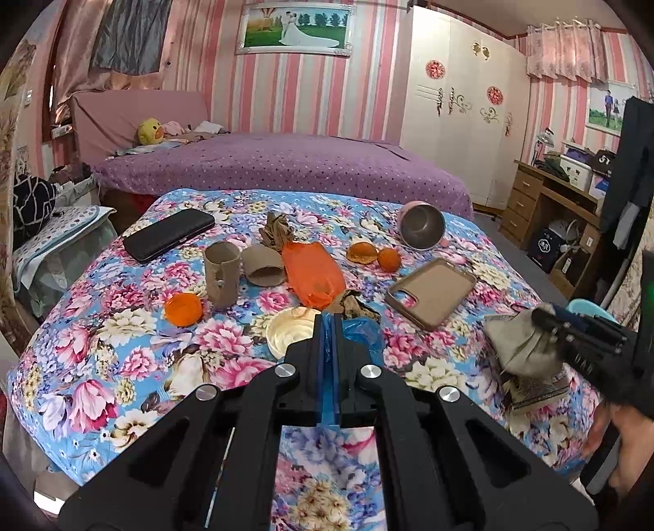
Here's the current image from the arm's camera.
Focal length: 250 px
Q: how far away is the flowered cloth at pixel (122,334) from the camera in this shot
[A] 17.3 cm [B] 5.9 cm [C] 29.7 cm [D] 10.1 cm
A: A
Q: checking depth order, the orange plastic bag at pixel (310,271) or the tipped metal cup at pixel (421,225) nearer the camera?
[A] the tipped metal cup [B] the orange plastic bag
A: B
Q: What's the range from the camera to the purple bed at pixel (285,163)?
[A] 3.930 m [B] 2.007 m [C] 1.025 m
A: C
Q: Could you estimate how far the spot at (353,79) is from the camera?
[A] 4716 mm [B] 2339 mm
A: B
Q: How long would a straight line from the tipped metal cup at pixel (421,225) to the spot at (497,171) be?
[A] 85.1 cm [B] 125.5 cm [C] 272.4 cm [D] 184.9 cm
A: C
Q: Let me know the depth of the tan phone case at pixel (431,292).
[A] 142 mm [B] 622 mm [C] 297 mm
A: C
